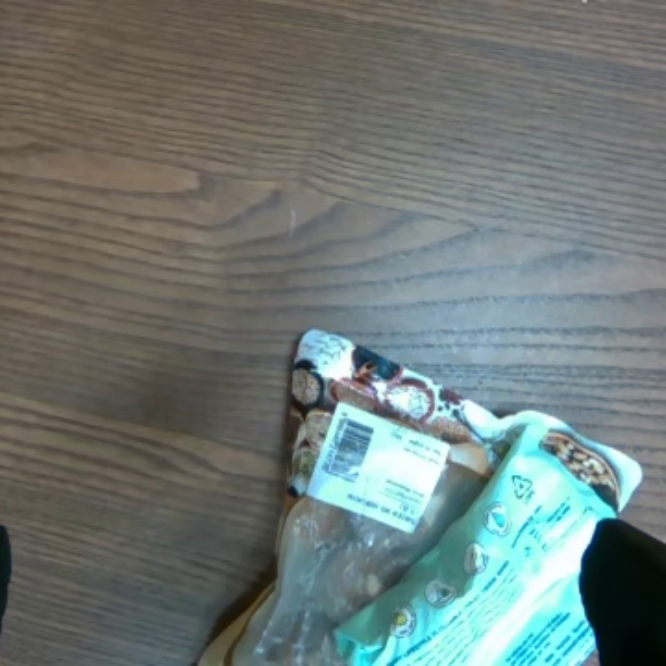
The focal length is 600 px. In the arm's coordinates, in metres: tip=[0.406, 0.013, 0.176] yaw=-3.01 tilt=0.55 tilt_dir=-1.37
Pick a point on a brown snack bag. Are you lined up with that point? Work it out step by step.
Brown snack bag: pixel (369, 461)
Spot straight below the gripper: (300, 452)
Gap right in the picture ≈ 0.028 m
Gap up in the picture ≈ -0.003 m
Picture right, in the arm's axes = (cos(yaw), sin(yaw)) = (cos(-3.01), sin(-3.01)) = (-0.991, -0.131)
Picture up, in the arm's axes = (-sin(yaw), cos(yaw)) = (0.131, -0.991)
Move = gap right * picture right + gap up * picture up = 0.028 * (-0.991, -0.131) + (-0.003) * (0.131, -0.991) = (-0.028, -0.001) m
Goal = tip + move = (0.406, 0.013) + (-0.028, -0.001) = (0.378, 0.012) m
Distance to move = sqrt((-0.028)^2 + (-0.001)^2) = 0.028 m
Lined up (within 0.02 m)? 0.028 >= 0.02, so no
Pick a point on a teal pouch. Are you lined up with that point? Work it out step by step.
Teal pouch: pixel (505, 554)
Spot straight below the gripper: (300, 452)
Gap right in the picture ≈ 0.078 m
Gap up in the picture ≈ -0.036 m
Picture right, in the arm's axes = (cos(yaw), sin(yaw)) = (cos(-3.01), sin(-3.01)) = (-0.991, -0.131)
Picture up, in the arm's axes = (-sin(yaw), cos(yaw)) = (0.131, -0.991)
Move = gap right * picture right + gap up * picture up = 0.078 * (-0.991, -0.131) + (-0.036) * (0.131, -0.991) = (-0.082, 0.025) m
Goal = tip + move = (0.406, 0.013) + (-0.082, 0.025) = (0.324, 0.038) m
Distance to move = sqrt((-0.082)^2 + 0.025^2) = 0.086 m
Lined up (within 0.02 m)? 0.086 >= 0.02, so no
